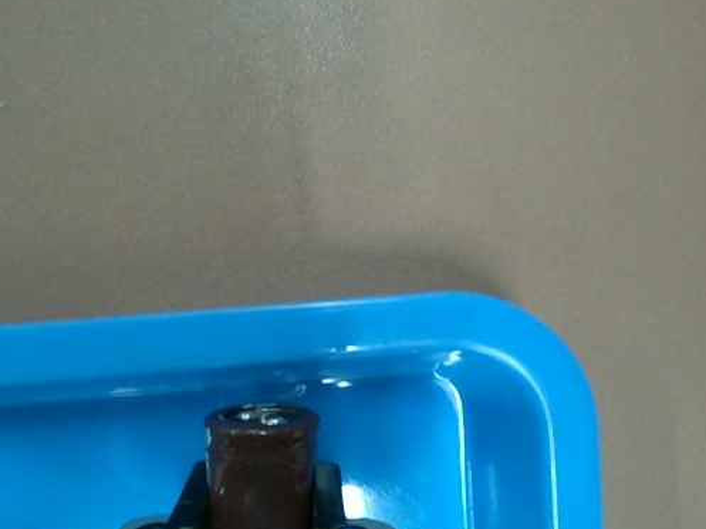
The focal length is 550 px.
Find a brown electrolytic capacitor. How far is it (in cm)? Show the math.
Pixel: (259, 442)
Edges: (210, 522), (311, 522)
Size in pixels = 311 - 210 = 101 px
True size ~ 2.4 cm
Distance from the camera = focal length * true size / size in pixels = 550 * 2.4 / 101 = 13.1 cm
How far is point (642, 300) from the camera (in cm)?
16.5
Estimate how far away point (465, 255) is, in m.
0.162
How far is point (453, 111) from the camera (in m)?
0.160
